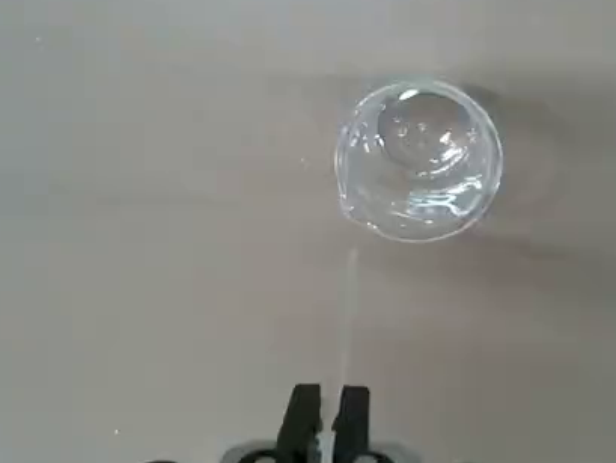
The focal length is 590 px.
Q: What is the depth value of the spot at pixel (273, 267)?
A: 41.1 cm
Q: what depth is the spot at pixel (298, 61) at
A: 36.1 cm
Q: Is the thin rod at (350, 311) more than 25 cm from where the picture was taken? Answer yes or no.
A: Yes
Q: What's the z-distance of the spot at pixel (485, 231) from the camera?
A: 36.7 cm
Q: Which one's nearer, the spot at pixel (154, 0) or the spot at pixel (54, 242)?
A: The spot at pixel (154, 0)
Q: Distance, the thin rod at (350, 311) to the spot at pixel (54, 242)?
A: 22.2 cm
